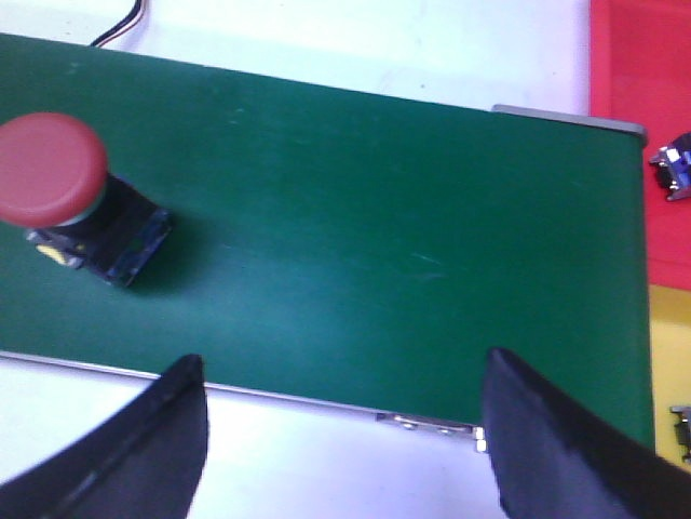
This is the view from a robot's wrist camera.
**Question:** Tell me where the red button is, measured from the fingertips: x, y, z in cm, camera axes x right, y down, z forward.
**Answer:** (-9.1, -5.8, 4.8)

